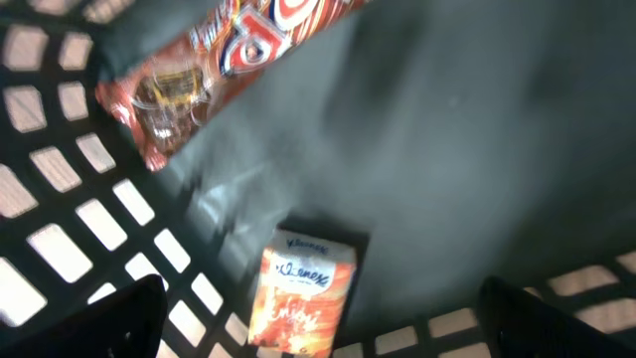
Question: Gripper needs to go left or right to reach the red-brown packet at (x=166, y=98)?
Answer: left

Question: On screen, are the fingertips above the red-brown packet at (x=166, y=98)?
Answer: no

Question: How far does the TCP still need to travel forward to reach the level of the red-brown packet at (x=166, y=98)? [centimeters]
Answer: 10.1

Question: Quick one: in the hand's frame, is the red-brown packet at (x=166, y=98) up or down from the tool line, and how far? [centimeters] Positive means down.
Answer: -3.6

